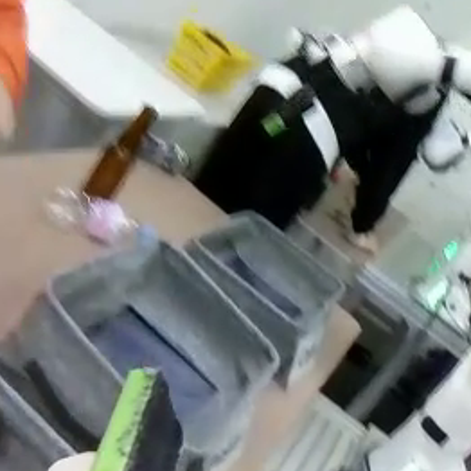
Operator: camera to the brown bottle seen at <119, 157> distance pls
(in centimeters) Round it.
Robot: 95 cm.
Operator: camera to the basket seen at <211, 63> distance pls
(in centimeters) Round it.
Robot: 240 cm.
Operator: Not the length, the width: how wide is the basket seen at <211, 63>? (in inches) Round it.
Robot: 11 in.
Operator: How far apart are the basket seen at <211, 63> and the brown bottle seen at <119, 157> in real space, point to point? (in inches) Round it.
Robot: 60 in.
